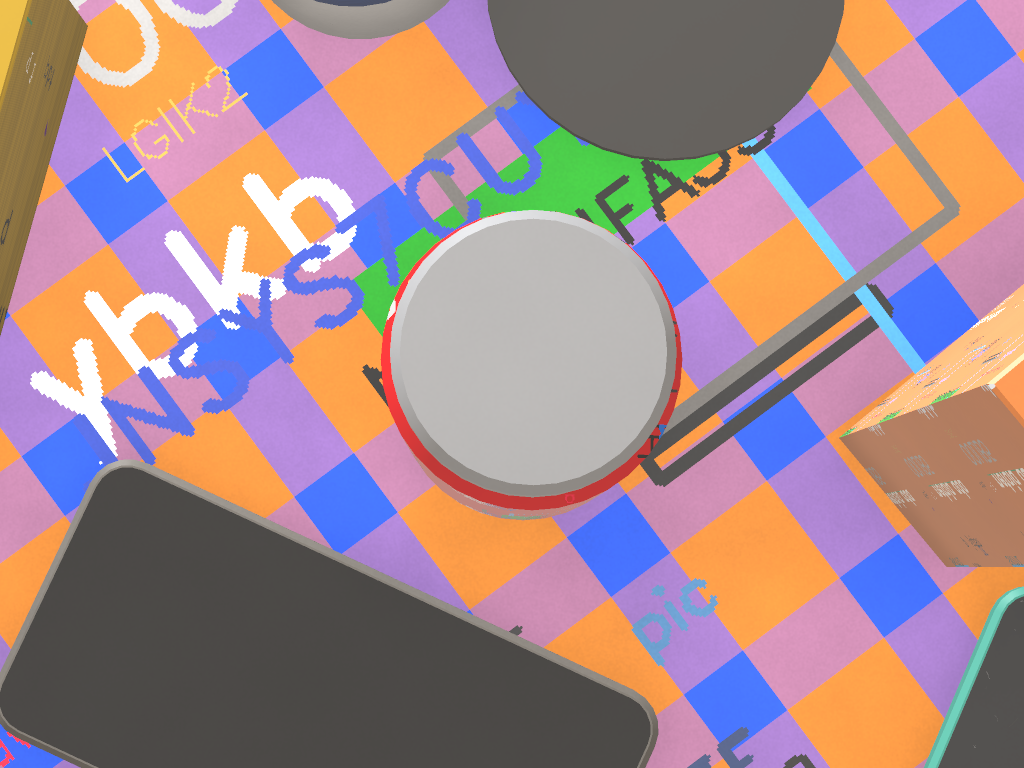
(1) Say whether point <904, 426> is located less than 100cm from the camera that shot this.
Solution: Yep
(2) Say whether the jar @ <530, 363> is located less than 25cm from the camera that shot this.
Solution: Nope
(3) Say whether point <46, 136> is located less than 33cm from the camera that shot this.
Solution: Nope
(4) Say whether point <980, 753> is located less than 100cm from the camera that shot this.
Solution: Yep
(5) Say whether point <1016, 591> is located less than 44cm from the camera that shot this.
Solution: Nope
(6) Say whether point <593, 127> is located less than 160cm from the camera that shot this.
Solution: Yep
